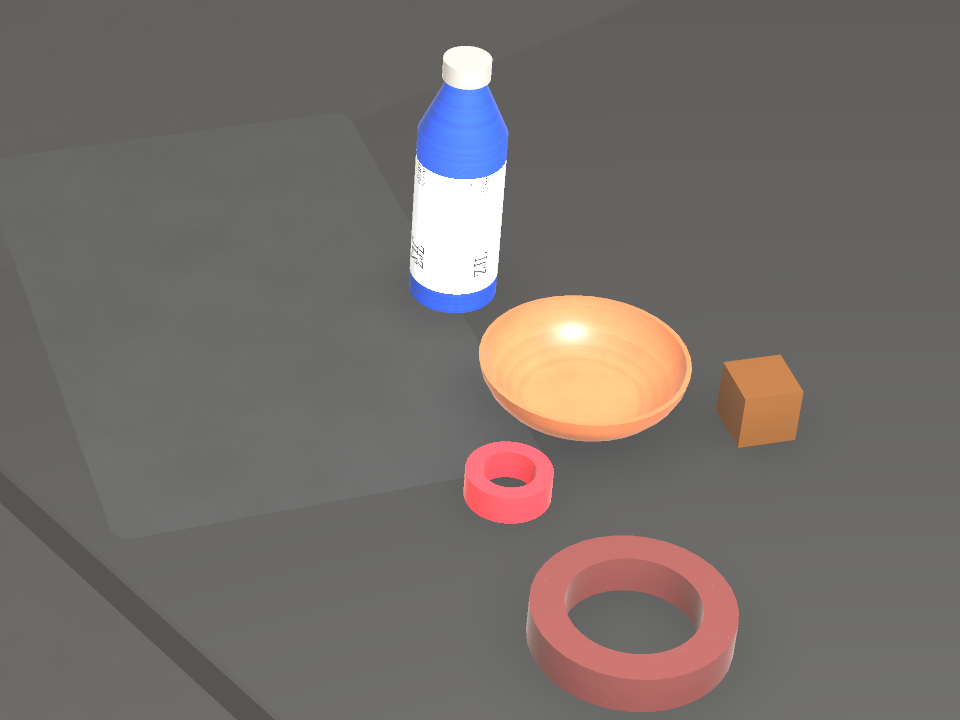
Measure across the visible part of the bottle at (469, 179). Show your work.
Real span ~ 5.5 cm
Edge pixels: (415, 176), (504, 182)
Span in the image = sqrt((504 - 415)**2 + (182 - 176)**2) = 89 px
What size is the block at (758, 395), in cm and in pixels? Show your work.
Real span ~ 5.2 cm
Edge pixels: (753, 358), (765, 443)
Span in the image = sqrt((765 - 753)**2 + (443 - 358)**2) = 86 px
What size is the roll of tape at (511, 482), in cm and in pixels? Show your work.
Real span ~ 5.0 cm
Edge pixels: (464, 478), (551, 486)
Span in the image = sqrt((551 - 464)**2 + (486 - 478)**2) = 87 px
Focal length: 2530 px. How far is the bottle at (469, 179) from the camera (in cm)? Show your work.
Distance from the camera = focal length * real span / span in the image = 2530 * 5.5 / 89 = 156.3 cm
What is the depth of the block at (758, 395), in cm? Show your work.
Distance from the camera = focal length * real span / span in the image = 2530 * 5.2 / 86 = 153.0 cm
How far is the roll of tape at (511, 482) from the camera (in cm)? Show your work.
Distance from the camera = focal length * real span / span in the image = 2530 * 5.0 / 87 = 145.4 cm
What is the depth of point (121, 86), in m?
3.164
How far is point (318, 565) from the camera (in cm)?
142.3
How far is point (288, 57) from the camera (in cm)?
324.4
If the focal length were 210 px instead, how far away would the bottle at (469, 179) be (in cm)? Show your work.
Distance from the camera = focal length * real span / span in the image = 210 * 5.5 / 89 = 13.0 cm
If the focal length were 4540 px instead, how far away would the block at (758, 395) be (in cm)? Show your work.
Distance from the camera = focal length * real span / span in the image = 4540 * 5.2 / 86 = 274.5 cm
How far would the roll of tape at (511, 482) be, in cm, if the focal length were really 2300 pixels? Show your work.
Distance from the camera = focal length * real span / span in the image = 2300 * 5.0 / 87 = 132.2 cm
